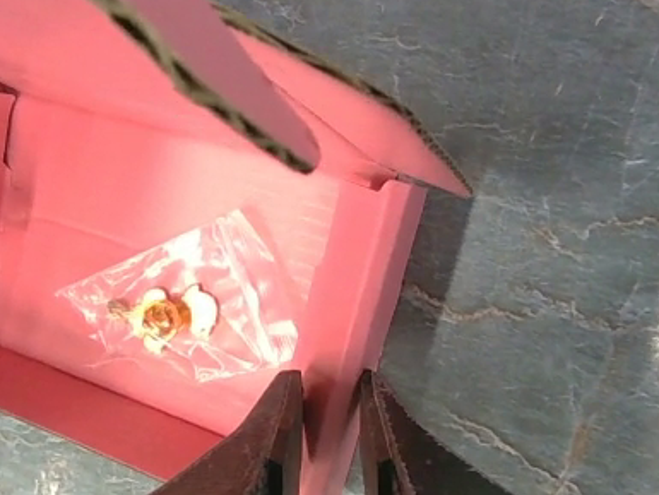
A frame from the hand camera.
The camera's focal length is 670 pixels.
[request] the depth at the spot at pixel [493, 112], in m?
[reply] 0.151 metres.
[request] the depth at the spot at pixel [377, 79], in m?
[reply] 0.160 metres.
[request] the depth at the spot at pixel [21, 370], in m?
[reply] 0.191 metres.
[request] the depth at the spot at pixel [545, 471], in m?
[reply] 0.149 metres.
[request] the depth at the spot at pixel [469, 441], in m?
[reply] 0.155 metres.
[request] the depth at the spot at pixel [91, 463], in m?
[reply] 0.197 metres.
